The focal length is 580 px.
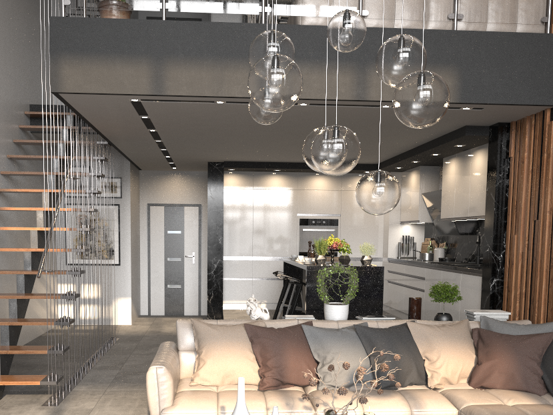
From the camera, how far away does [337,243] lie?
6.86 m

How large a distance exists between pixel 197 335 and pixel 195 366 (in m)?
0.24

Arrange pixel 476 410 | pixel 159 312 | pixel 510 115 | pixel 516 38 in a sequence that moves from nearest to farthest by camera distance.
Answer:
pixel 476 410
pixel 516 38
pixel 510 115
pixel 159 312

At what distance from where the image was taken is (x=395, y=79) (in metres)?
2.89

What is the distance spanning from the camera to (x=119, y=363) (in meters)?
6.50

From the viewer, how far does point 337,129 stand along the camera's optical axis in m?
2.81

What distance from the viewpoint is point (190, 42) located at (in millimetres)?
5051

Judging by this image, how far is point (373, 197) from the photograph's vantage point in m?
3.09

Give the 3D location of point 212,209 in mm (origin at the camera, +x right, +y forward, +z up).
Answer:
(-1025, 9389, -41)

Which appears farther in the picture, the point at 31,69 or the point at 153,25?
the point at 31,69

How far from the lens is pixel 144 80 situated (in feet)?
16.4

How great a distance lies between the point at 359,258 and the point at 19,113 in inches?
223

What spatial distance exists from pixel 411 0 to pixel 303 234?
5061mm

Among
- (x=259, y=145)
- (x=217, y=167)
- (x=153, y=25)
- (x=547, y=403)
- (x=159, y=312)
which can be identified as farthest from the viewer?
(x=159, y=312)

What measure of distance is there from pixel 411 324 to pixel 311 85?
7.09 feet

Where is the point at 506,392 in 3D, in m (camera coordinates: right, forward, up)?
(1.64, 4.09, -1.31)

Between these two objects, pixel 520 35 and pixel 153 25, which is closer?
pixel 153 25

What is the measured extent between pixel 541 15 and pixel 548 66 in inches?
18.0

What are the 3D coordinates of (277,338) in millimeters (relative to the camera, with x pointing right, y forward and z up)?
(7, 4266, -972)

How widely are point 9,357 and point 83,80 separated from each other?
2.59 meters

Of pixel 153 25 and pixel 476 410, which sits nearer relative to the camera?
pixel 476 410

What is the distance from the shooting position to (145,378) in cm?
581

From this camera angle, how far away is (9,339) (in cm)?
521
